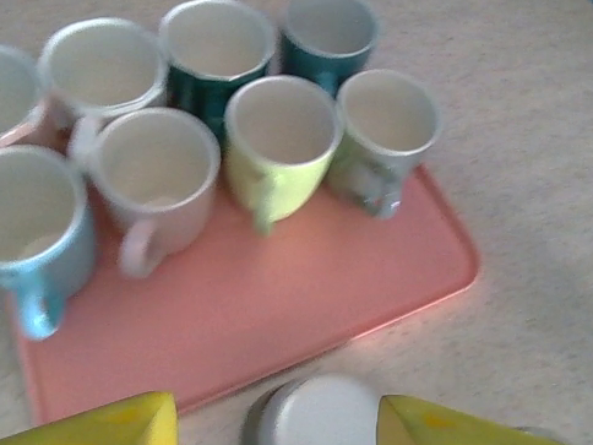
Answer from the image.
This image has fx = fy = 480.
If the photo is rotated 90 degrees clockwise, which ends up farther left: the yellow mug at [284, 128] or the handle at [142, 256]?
the handle

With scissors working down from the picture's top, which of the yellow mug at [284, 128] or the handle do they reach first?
the yellow mug

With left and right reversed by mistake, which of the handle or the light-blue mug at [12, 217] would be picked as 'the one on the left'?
the handle

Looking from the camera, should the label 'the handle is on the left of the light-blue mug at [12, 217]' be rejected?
yes

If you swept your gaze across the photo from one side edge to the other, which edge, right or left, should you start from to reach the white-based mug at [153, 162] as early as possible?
left

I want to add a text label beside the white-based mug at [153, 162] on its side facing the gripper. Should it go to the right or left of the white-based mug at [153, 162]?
right

